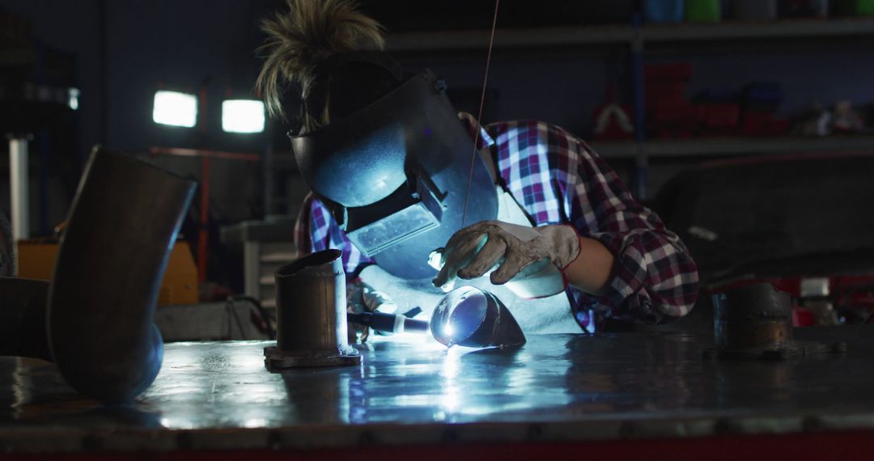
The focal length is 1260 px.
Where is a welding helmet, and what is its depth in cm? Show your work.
Pixel: (400, 175)
Opposite edges: (337, 120), (457, 230)
Apparent size = sqrt((457 - 337)^2 + (230 - 120)^2) = 163 px
Real size ≈ 25.4 cm
Depth = focal length * real size / apparent size = 1260 * 25.4 / 163 = 196.3 cm
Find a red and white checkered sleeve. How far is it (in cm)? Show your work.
Pixel: (630, 243)
Opposite edges: (564, 143), (677, 318)
Apparent size = sqrt((677 - 564)^2 + (318 - 143)^2) = 208 px
Real size ≈ 34.9 cm
Depth = focal length * real size / apparent size = 1260 * 34.9 / 208 = 211.4 cm
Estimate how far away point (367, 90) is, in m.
1.954
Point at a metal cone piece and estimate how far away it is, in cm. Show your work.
Pixel: (474, 320)
Opposite edges: (434, 311), (523, 332)
Apparent size = sqrt((523 - 434)^2 + (332 - 311)^2) = 91 px
Real size ≈ 12.9 cm
Depth = focal length * real size / apparent size = 1260 * 12.9 / 91 = 178.6 cm
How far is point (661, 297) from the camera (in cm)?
209.1
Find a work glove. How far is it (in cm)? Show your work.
Pixel: (503, 251)
Opposite edges: (440, 261), (579, 240)
Apparent size = sqrt((579 - 440)^2 + (261 - 240)^2) = 141 px
Real size ≈ 20.8 cm
Depth = focal length * real size / apparent size = 1260 * 20.8 / 141 = 185.9 cm
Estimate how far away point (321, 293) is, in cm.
158.7
